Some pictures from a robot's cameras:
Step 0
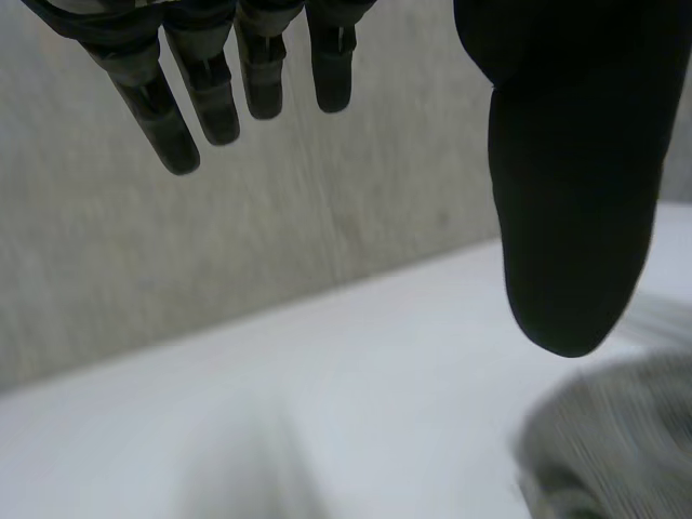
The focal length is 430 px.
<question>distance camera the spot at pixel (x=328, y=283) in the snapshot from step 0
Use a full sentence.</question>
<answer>Seen from the camera, the spot at pixel (x=328, y=283) in the snapshot from step 0 lies at a depth of 65.6 cm.</answer>
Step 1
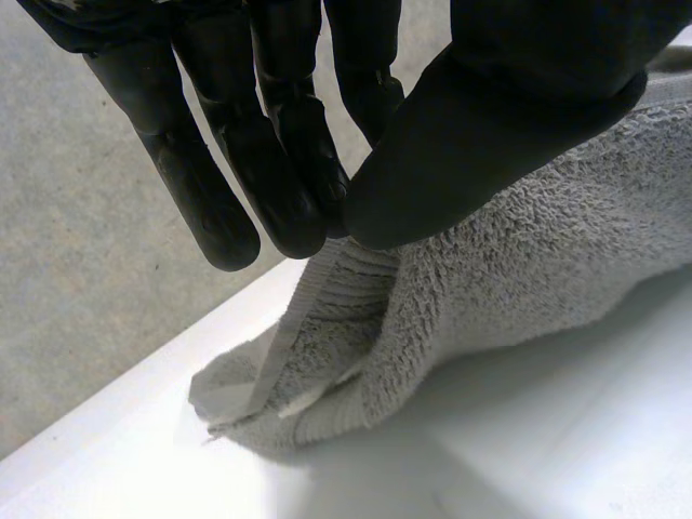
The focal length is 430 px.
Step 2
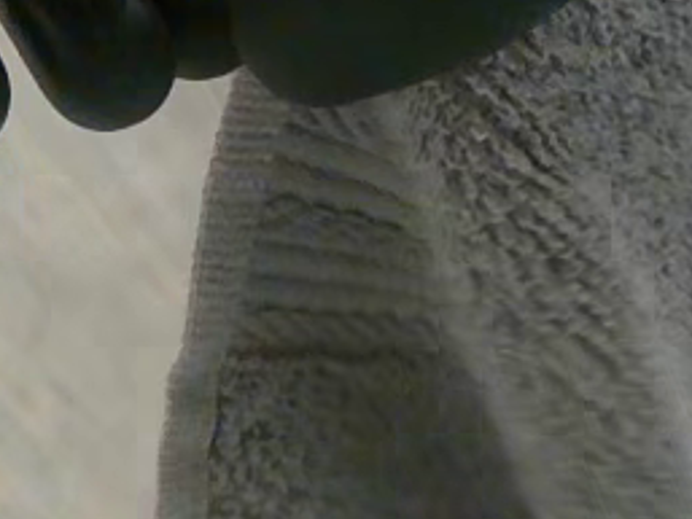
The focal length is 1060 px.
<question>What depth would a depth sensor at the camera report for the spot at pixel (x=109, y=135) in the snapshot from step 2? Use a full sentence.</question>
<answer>From where the picture was taken, the spot at pixel (x=109, y=135) in the snapshot from step 2 is about 67.7 cm away.</answer>
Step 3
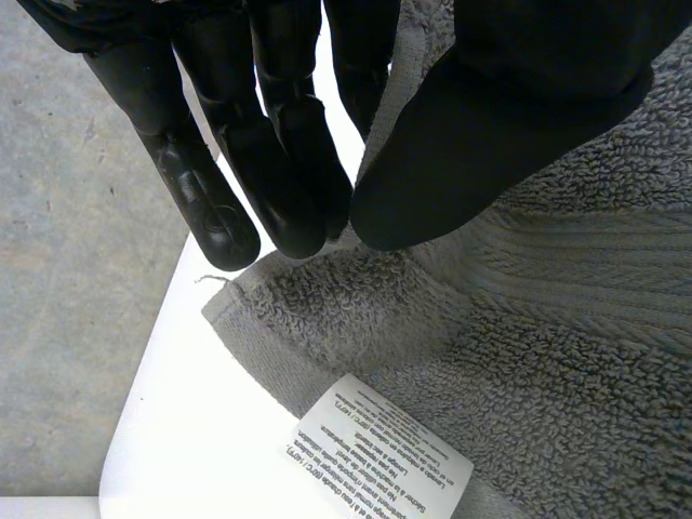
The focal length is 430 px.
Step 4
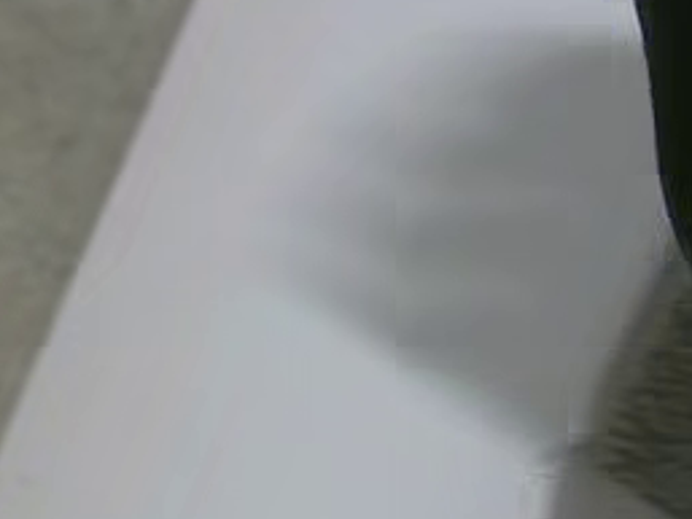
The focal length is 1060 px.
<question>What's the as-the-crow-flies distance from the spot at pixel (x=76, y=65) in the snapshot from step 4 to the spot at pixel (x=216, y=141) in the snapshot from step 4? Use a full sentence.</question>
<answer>In the real scene, the spot at pixel (x=76, y=65) in the snapshot from step 4 and the spot at pixel (x=216, y=141) in the snapshot from step 4 are separated by 10.6 cm, point to point.</answer>
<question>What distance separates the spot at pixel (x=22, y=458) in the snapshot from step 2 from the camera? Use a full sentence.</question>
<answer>From where the picture was taken, the spot at pixel (x=22, y=458) in the snapshot from step 2 is about 67.4 cm away.</answer>
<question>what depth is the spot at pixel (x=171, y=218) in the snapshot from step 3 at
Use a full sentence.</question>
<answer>From where the picture was taken, the spot at pixel (x=171, y=218) in the snapshot from step 3 is about 53.7 cm away.</answer>
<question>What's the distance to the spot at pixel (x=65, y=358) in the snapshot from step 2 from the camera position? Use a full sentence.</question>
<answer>The spot at pixel (x=65, y=358) in the snapshot from step 2 has a depth from the camera of 68.0 cm.</answer>
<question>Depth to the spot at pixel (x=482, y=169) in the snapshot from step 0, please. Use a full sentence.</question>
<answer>The spot at pixel (x=482, y=169) in the snapshot from step 0 appears at a camera distance of 68.6 cm.</answer>
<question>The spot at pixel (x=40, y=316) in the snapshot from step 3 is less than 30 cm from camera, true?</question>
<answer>no</answer>
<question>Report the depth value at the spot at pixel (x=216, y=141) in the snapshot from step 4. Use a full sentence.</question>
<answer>The spot at pixel (x=216, y=141) in the snapshot from step 4 sits 45.0 cm from the camera.</answer>
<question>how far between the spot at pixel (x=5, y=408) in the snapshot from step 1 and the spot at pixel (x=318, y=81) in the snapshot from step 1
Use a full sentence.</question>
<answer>The straight-line distance between the spot at pixel (x=5, y=408) in the snapshot from step 1 and the spot at pixel (x=318, y=81) in the snapshot from step 1 is 63.9 cm.</answer>
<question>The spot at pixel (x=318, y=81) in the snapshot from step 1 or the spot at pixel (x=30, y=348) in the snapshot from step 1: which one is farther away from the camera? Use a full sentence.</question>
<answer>Between the spot at pixel (x=30, y=348) in the snapshot from step 1 and the spot at pixel (x=318, y=81) in the snapshot from step 1, the one that lies farther from the camera is the spot at pixel (x=318, y=81) in the snapshot from step 1.</answer>
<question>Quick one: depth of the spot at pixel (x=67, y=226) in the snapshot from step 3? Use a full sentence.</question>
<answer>The distance between the lens and the spot at pixel (x=67, y=226) in the snapshot from step 3 is 47.6 cm.</answer>
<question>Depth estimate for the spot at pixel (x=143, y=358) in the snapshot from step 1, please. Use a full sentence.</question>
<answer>Looking through the camera, the spot at pixel (x=143, y=358) in the snapshot from step 1 is about 60.9 cm away.</answer>
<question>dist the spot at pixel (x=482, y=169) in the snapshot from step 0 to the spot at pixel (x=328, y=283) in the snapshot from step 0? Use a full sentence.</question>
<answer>A straight line from the spot at pixel (x=482, y=169) in the snapshot from step 0 to the spot at pixel (x=328, y=283) in the snapshot from step 0 would be 31.1 cm long.</answer>
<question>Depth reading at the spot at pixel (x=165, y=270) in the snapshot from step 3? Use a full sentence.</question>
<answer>Judging by eye, the spot at pixel (x=165, y=270) in the snapshot from step 3 is 53.9 cm from the camera.</answer>
